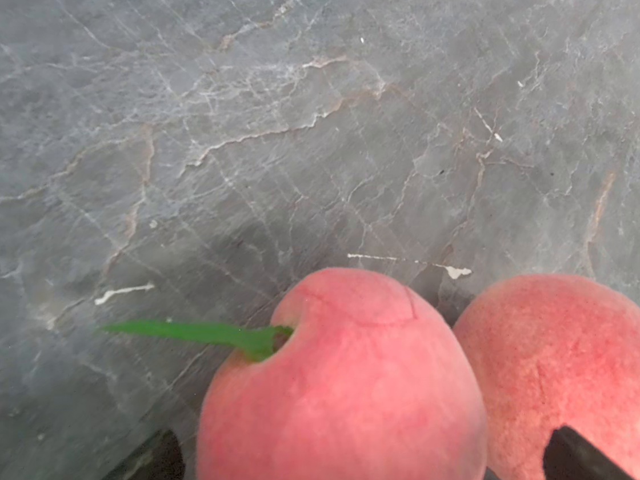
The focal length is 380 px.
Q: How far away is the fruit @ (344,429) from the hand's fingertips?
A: It's 2.8 centimetres.
